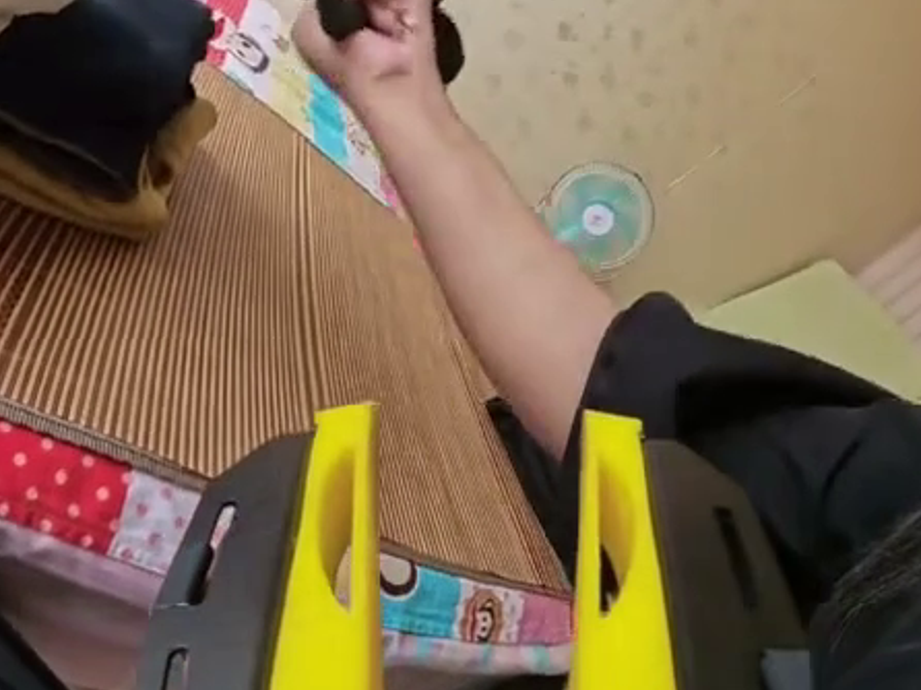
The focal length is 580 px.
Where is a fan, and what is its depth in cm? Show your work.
Location: (599, 215)
Opposite edges: (569, 173), (638, 252)
Size in the image = √((638 - 569)² + (252 - 173)²) = 105 px
True size ≈ 38.3 cm
Distance from the camera = focal length · true size / size in the image = 580 · 38.3 / 105 = 211.6 cm
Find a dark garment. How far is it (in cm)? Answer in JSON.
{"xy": [104, 77], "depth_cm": 39.2}
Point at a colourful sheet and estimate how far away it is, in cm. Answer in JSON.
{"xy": [69, 560], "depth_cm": 35.1}
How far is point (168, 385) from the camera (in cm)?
46.0
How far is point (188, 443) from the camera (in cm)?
44.5
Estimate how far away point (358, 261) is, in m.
0.958
